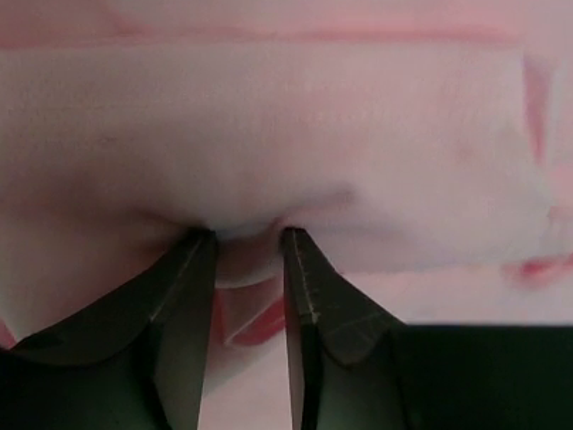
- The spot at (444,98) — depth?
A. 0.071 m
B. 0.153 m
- B.
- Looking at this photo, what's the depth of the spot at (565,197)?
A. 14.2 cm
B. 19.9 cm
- B.
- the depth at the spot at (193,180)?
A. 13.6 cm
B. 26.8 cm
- A.
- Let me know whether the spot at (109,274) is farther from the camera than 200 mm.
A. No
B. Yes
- A.
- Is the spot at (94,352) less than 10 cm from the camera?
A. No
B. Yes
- B.
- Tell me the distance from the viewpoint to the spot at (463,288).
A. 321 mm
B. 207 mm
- B.
